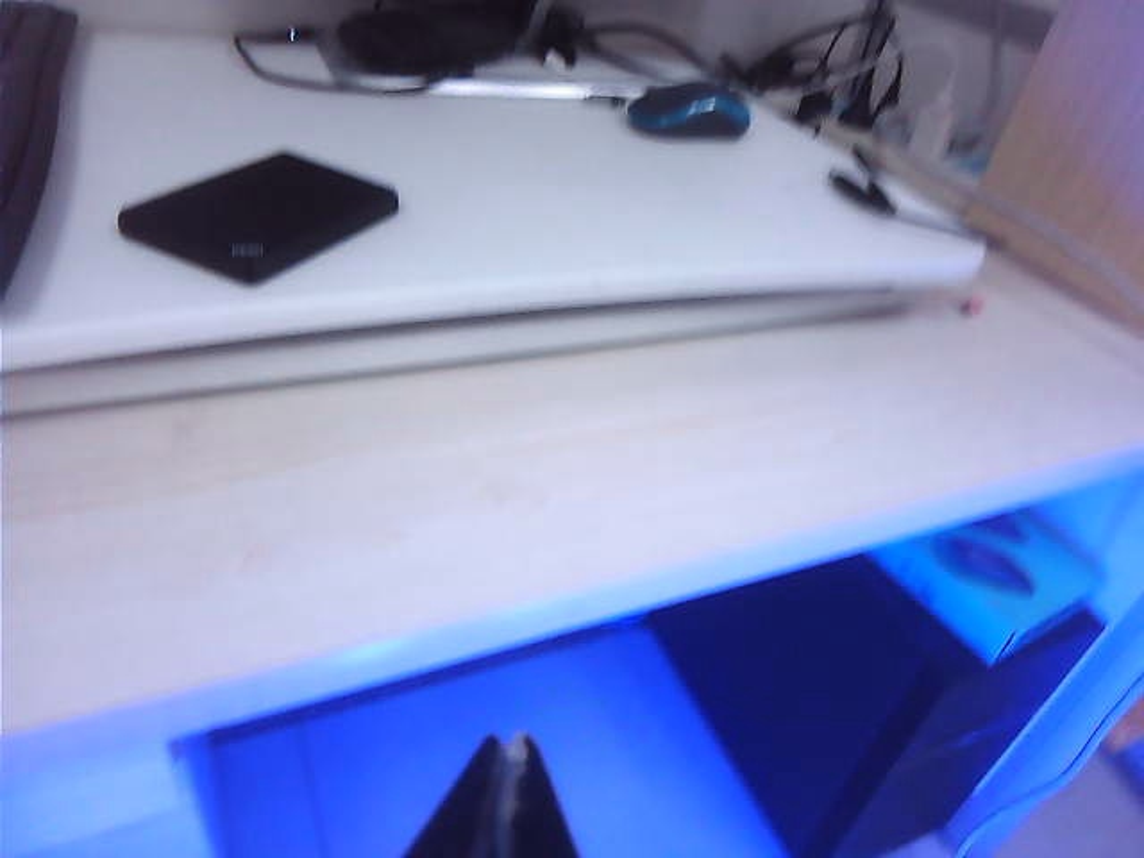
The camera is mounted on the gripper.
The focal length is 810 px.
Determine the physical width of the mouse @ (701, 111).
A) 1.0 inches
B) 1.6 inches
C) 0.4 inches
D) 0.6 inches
B
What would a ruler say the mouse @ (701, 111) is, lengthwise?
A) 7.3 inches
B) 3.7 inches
B
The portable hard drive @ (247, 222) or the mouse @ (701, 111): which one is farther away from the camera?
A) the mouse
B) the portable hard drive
A
